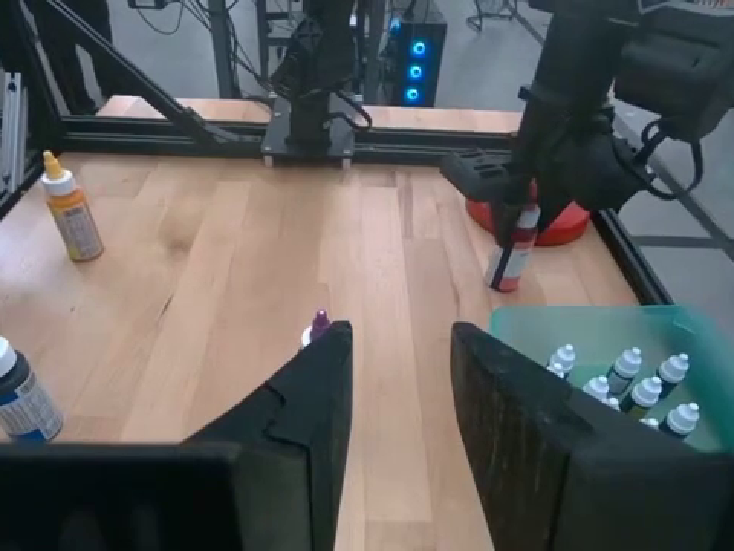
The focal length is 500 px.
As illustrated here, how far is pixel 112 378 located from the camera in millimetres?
415

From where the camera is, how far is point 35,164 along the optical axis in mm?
644

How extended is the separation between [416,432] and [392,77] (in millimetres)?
2579

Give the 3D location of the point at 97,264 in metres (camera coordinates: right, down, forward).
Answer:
(-0.289, -0.012, 0.518)

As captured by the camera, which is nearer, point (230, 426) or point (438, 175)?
point (230, 426)

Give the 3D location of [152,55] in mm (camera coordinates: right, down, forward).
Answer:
(-1188, -1212, 2684)

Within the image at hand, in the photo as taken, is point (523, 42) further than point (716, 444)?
Yes

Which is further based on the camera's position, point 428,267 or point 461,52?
point 461,52

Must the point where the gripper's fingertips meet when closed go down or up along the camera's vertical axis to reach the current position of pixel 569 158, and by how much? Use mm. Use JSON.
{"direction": "up", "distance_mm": 111}

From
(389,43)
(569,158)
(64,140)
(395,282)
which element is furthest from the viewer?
(389,43)

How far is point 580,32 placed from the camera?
0.35 metres

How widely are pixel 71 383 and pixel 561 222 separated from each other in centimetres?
53.0

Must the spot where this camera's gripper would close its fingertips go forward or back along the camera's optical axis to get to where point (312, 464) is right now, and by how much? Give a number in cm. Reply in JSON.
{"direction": "back", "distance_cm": 4.6}

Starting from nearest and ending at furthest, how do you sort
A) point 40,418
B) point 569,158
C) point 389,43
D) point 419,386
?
point 40,418 → point 569,158 → point 419,386 → point 389,43

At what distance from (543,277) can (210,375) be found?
0.36 m

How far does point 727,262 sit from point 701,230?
0.705 ft

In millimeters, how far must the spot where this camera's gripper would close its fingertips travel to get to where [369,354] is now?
347

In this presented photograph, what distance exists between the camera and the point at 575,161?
394mm

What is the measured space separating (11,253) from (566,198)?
1.874ft

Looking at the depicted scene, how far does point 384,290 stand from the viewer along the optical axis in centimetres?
51.6

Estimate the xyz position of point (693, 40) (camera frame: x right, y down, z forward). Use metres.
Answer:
(0.206, -0.148, 0.318)

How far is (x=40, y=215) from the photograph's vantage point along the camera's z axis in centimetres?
57.6

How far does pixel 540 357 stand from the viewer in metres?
0.44

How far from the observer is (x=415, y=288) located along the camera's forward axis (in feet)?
1.71

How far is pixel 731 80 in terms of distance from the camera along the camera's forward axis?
31.9 cm

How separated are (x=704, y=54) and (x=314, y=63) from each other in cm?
40.5

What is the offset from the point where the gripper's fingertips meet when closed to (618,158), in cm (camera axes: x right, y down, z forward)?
(18.2, -10.6, 26.8)
